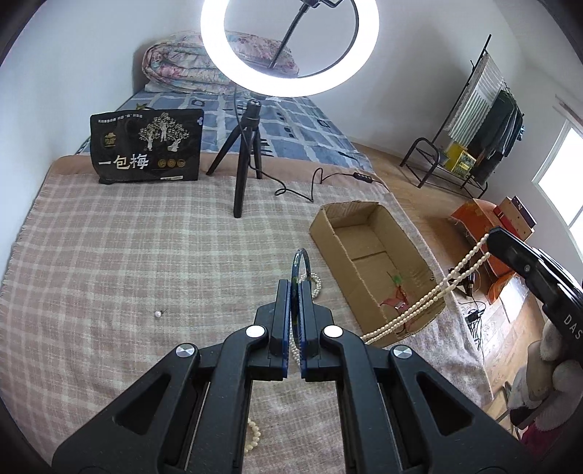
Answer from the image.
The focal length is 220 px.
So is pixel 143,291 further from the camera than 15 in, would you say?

No.

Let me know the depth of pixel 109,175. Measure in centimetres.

Around 32.6 cm.

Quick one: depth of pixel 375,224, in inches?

Around 18.7 in.

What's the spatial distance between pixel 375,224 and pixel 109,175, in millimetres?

Around 576 mm.

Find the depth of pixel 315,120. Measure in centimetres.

Around 99.5 cm.

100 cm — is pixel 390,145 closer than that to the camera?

No.

